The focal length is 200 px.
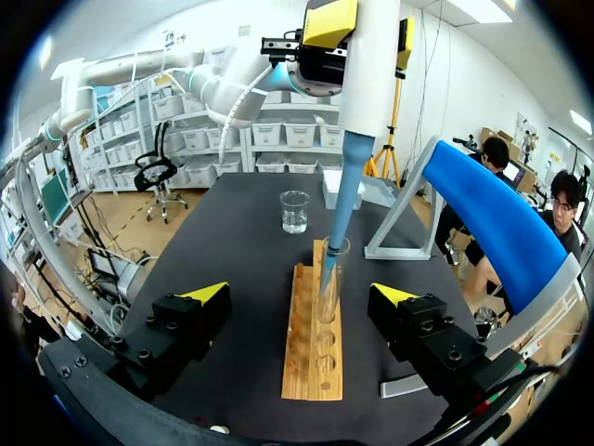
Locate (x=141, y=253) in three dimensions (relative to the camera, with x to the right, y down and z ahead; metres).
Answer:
(-1.418, 0.326, 1.297)

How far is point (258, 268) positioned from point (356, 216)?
0.295 meters

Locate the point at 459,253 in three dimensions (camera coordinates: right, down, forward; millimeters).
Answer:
(1405, 323, 1285)

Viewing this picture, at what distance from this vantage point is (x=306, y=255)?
1.330ft

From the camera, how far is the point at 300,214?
0.429m

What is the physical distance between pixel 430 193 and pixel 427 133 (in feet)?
2.662

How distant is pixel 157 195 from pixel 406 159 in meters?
3.314

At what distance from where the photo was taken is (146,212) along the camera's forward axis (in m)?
1.798

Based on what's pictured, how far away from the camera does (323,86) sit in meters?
0.228

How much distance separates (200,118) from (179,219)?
123.4cm

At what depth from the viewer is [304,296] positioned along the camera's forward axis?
12.17 inches

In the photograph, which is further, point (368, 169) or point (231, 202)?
point (368, 169)

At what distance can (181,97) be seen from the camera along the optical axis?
1.501 meters

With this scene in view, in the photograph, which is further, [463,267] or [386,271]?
[463,267]

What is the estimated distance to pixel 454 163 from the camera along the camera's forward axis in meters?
0.198

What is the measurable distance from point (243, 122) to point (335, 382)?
42.8 cm

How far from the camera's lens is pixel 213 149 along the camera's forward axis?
179.3 centimetres

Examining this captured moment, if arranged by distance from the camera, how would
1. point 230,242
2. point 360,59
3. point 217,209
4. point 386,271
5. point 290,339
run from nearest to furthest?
point 360,59 < point 290,339 < point 386,271 < point 230,242 < point 217,209

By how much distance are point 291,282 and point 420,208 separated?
2.213m

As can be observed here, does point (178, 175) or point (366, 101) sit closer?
point (366, 101)

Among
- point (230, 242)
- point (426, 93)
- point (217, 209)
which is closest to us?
point (230, 242)

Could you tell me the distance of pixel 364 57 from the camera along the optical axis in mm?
63

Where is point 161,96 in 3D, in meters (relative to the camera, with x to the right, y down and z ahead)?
(-1.808, -1.567, 1.704)
